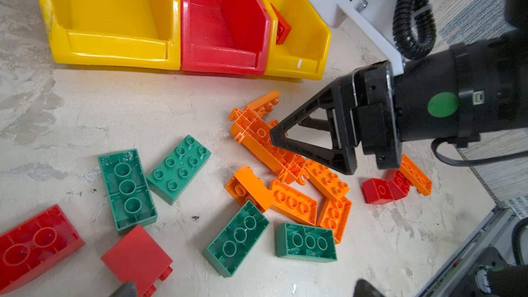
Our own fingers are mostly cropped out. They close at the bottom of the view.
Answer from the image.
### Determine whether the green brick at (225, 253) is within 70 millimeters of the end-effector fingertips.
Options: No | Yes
No

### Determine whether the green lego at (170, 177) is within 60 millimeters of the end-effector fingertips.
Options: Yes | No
No

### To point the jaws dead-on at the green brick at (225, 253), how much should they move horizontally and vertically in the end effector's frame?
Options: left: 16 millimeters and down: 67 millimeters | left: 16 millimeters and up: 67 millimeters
left: 16 millimeters and down: 67 millimeters

